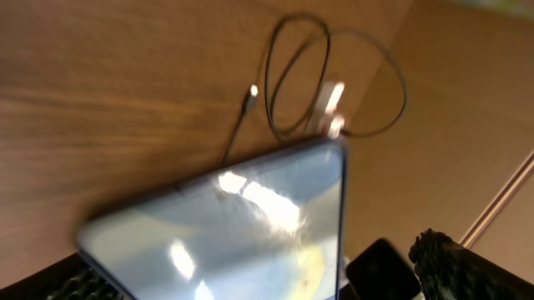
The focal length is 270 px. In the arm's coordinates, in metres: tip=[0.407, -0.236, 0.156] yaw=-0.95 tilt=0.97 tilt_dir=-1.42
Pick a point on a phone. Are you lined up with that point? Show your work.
Phone: pixel (382, 279)
Where the gripper would land if lowered straight down: (51, 79)
Gap right in the picture: about 0.064 m
Gap up in the picture: about -0.101 m
Picture right, in the arm's axes = (cos(yaw), sin(yaw)) = (cos(-0.95), sin(-0.95)) = (0.582, -0.813)
Picture up, in the arm's axes = (-sin(yaw), cos(yaw)) = (0.813, 0.582)
Move = gap right * picture right + gap up * picture up = 0.064 * (0.582, -0.813) + (-0.101) * (0.813, 0.582) = (-0.045, -0.111) m
New position = tip + move = (0.407, -0.236) + (-0.045, -0.111) = (0.362, -0.347) m
Distance to move = sqrt((-0.045)^2 + (-0.111)^2) = 0.120 m
Lined up (within 0.02 m)? 0.120 >= 0.02, so no
